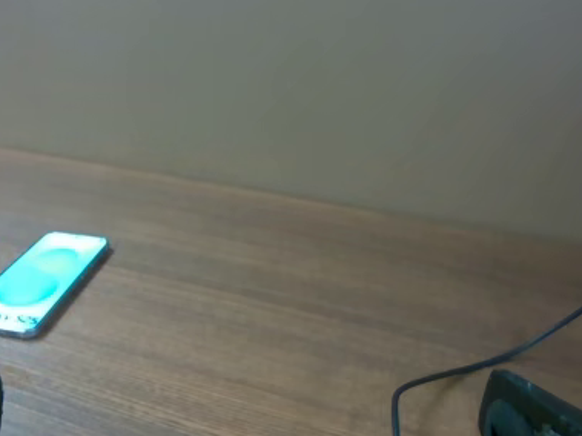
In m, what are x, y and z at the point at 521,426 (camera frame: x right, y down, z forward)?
(0.038, 0.034, 0.087)

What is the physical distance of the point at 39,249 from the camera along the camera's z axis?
445 mm

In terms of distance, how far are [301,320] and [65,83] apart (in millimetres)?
463

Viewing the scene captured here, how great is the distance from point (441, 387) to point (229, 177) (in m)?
0.384

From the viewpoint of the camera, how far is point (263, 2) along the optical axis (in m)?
0.548

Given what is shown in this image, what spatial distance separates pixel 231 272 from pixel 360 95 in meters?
0.257

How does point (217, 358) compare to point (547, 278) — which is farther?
point (547, 278)

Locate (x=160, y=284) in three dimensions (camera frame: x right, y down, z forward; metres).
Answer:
(-0.116, 0.059, 0.434)

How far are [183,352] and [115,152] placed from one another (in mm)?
393

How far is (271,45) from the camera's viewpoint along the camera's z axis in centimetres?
56.7

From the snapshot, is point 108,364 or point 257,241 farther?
point 257,241

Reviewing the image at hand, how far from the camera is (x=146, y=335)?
1.224 feet

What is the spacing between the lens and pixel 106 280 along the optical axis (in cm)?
43.0

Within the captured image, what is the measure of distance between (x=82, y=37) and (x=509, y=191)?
548mm

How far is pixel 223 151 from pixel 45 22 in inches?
11.09

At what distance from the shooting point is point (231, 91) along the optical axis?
23.60 inches

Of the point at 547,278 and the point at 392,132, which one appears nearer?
the point at 547,278

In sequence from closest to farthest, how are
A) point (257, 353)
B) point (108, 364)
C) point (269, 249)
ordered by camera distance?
point (108, 364) < point (257, 353) < point (269, 249)

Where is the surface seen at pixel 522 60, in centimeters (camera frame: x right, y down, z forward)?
(23.5, -16.1, 52.9)

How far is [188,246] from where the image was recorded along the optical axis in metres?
0.497

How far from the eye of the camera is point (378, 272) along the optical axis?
493 millimetres

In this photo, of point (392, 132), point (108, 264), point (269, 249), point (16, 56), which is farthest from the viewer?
point (16, 56)

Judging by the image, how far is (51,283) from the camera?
402 millimetres
